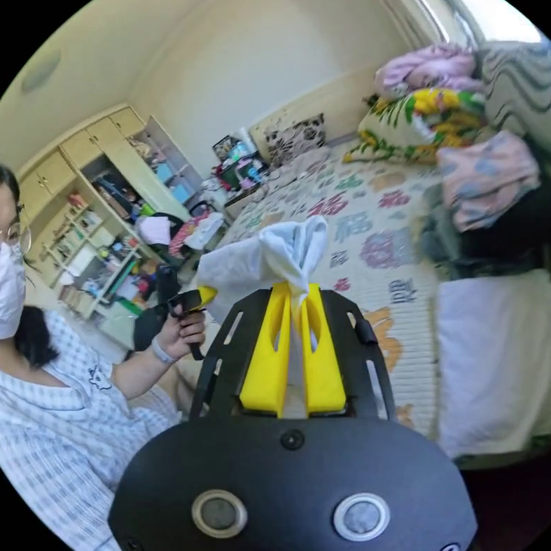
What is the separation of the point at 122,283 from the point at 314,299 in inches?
122.03

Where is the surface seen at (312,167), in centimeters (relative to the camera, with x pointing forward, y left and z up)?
(145.4, -28.5, 87.6)

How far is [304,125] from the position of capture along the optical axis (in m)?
1.58

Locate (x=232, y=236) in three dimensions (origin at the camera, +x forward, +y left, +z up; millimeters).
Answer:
(1393, 308, 281)

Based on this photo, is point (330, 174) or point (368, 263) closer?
point (368, 263)

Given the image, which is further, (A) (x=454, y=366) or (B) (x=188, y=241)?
(B) (x=188, y=241)

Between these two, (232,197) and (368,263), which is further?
(232,197)

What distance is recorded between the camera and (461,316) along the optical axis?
254mm

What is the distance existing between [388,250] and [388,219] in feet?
0.51

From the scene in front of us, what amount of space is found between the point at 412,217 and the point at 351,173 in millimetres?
618

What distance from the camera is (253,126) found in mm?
1985

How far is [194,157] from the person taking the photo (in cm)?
256.6

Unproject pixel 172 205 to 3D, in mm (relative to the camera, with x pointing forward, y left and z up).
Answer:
(2633, 1531, 1038)

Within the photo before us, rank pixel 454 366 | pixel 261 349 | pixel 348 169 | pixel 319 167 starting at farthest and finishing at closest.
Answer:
1. pixel 319 167
2. pixel 348 169
3. pixel 454 366
4. pixel 261 349

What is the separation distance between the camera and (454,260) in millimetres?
316

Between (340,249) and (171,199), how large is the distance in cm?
287.4

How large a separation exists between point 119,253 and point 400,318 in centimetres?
308.6

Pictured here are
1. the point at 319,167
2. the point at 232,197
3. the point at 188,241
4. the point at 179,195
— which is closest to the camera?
the point at 319,167

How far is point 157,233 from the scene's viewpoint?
6.267 feet

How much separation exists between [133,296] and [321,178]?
277.7 cm

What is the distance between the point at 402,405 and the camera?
247 mm

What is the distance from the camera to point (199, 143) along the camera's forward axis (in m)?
2.36

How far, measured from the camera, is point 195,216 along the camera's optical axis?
7.069 feet
